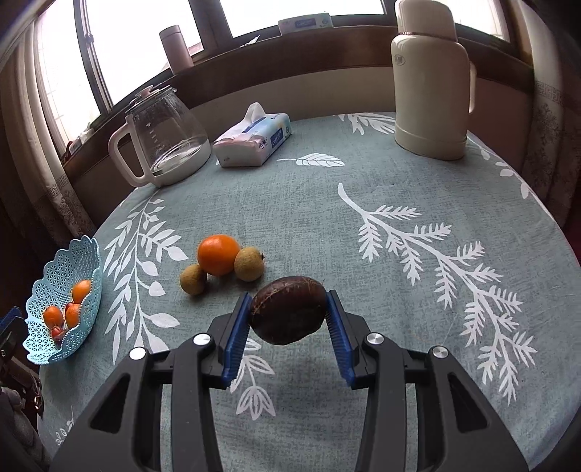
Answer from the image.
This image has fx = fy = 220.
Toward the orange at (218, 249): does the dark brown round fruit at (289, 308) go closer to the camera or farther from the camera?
farther
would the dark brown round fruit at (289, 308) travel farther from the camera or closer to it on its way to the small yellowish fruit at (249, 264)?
farther
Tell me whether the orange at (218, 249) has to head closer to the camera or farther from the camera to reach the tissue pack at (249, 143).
farther
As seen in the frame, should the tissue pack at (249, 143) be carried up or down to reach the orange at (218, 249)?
down
